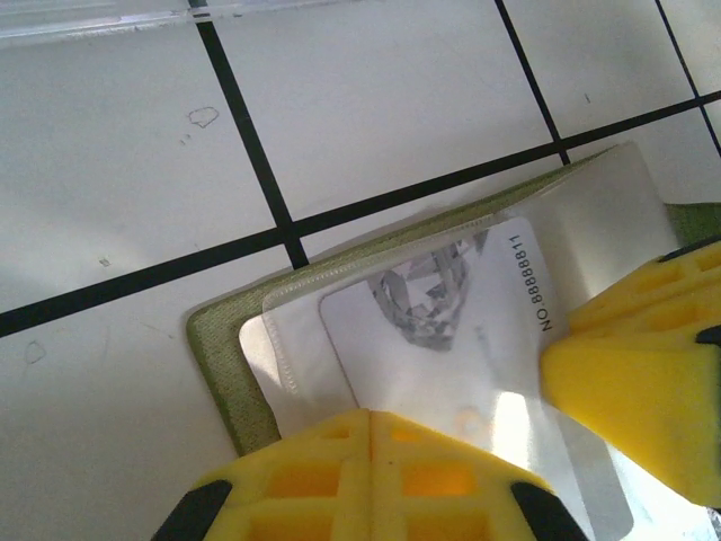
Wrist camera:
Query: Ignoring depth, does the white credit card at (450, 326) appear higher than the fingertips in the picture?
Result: Yes.
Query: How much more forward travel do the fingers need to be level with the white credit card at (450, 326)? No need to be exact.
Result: The along-axis distance from the fingertips to the white credit card at (450, 326) works out to 16 millimetres.
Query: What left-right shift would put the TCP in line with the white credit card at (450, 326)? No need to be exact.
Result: For the fingers to line up with the white credit card at (450, 326), the hand should shift 19 millimetres right.
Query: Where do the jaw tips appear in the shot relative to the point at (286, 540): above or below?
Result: The jaw tips appear above the point at (286, 540) in the shot.
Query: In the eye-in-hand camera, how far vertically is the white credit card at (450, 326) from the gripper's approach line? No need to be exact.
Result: The gripper's vertical error to the white credit card at (450, 326), expressed in its own frame, is 17 millimetres up.
